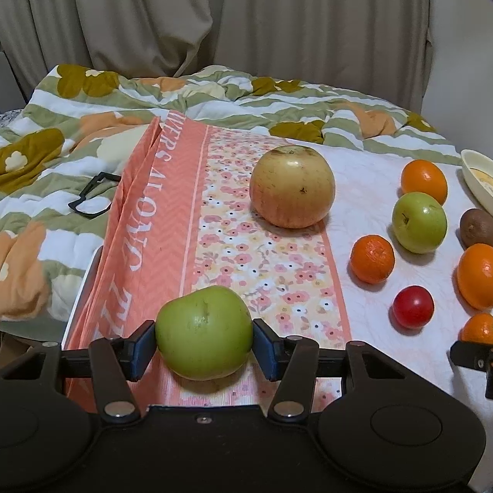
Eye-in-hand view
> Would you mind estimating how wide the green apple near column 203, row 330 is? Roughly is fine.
Just about 5 cm.
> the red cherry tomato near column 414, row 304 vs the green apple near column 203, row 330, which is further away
The red cherry tomato sits farther back.
